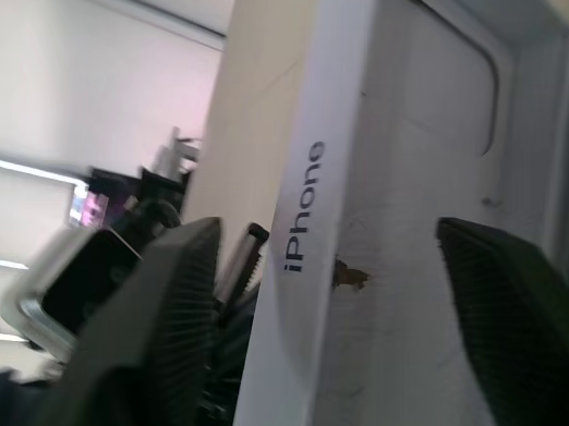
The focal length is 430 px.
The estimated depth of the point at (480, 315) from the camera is 7.9cm.
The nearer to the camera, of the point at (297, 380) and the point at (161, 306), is the point at (161, 306).
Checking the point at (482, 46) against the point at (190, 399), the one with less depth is the point at (190, 399).
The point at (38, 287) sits 16.6cm from the camera.
